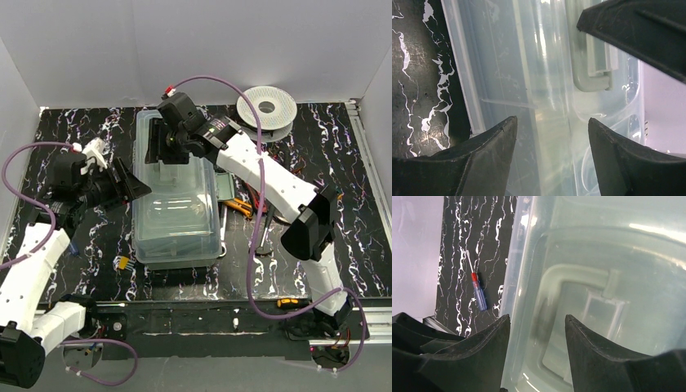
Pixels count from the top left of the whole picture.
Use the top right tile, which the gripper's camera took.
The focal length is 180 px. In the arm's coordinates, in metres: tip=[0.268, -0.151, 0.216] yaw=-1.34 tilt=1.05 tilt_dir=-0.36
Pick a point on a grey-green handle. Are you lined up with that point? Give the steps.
Grey-green handle: at (589, 79)
Spot straight below the gripper: (551, 120)
Gap right in the image ≈ 0.038 m
Gap up in the image ≈ 0.035 m
Image right, in the arm's axes = (cos(yaw), sin(yaw)) = (cos(-1.34), sin(-1.34)) = (0.229, -0.973)
Image up, in the arm's axes = (-sin(yaw), cos(yaw)) = (0.973, 0.229)
Move = gap right × image right + gap up × image up = 0.038 × (0.229, -0.973) + 0.035 × (0.973, 0.229) = (0.043, -0.029) m
New position = tip + move = (0.268, -0.151) + (0.043, -0.029) = (0.311, -0.180) m
Distance to move = √(0.043² + (-0.029)²) = 0.052 m
Lined up (within 0.02 m)? 0.052 ≥ 0.02, so no
